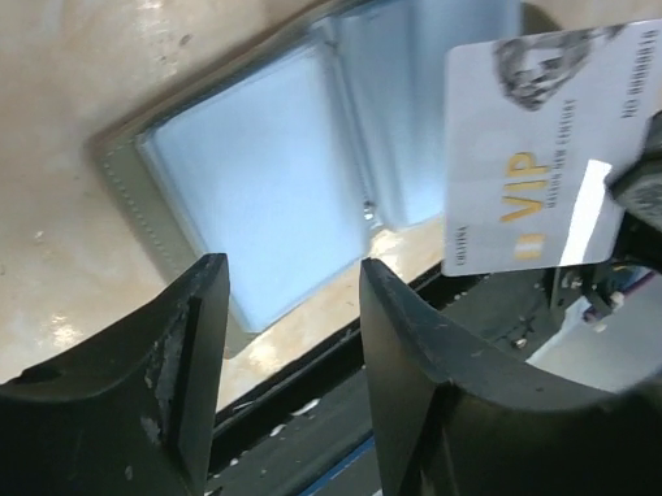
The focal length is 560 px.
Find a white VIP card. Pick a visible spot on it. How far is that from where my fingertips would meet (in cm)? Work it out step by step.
Where the fingertips would meet: at (290, 273), depth ~ 14.9 cm
White VIP card: at (541, 142), depth ~ 15.3 cm
Ahead = object depth - fingertip depth = 15.3 - 14.9 = 0.4 cm
Right of the fingertips ~ 6.9 cm
Down from the fingertips ~ -3.5 cm
Total distance = sqrt(ahead**2 + right**2 + down**2) = sqrt(0.4**2 + 6.9**2 + (-3.5)**2) = 7.7 cm
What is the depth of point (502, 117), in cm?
14.9
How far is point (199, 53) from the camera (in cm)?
16.0
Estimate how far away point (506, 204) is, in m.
0.164
